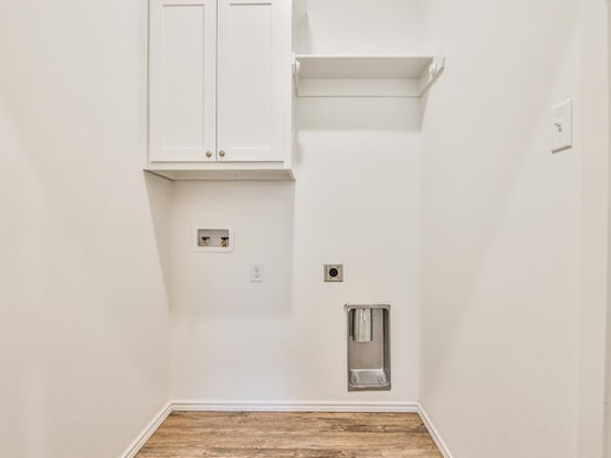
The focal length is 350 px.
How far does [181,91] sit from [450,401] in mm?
1983

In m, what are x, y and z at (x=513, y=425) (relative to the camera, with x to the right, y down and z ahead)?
(0.66, 0.63, 1.11)

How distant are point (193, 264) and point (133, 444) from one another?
3.15 ft

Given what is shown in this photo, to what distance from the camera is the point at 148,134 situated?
1784 mm

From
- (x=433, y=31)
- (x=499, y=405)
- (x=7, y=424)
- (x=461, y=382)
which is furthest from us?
(x=433, y=31)

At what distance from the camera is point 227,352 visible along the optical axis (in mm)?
2171

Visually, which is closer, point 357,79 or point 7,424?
point 7,424

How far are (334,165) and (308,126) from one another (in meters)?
0.28

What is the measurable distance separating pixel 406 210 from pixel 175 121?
138 centimetres

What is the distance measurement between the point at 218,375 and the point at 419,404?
1.24m

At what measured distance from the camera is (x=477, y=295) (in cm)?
137

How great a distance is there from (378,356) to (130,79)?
2058mm

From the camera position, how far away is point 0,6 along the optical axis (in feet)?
3.26

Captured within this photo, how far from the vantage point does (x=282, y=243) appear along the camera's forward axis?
216 centimetres

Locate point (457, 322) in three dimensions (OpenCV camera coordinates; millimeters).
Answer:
(682, 420, 1569)

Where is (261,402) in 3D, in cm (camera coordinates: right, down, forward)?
(-27, 107, 215)

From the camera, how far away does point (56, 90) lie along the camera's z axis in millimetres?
1201

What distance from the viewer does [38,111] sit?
113 centimetres

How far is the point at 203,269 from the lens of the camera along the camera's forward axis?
218 cm

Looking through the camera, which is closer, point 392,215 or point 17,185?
point 17,185

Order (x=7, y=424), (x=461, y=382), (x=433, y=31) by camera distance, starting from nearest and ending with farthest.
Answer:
(x=7, y=424), (x=461, y=382), (x=433, y=31)

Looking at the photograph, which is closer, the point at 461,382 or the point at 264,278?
the point at 461,382

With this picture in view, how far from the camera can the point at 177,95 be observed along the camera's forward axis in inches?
69.8
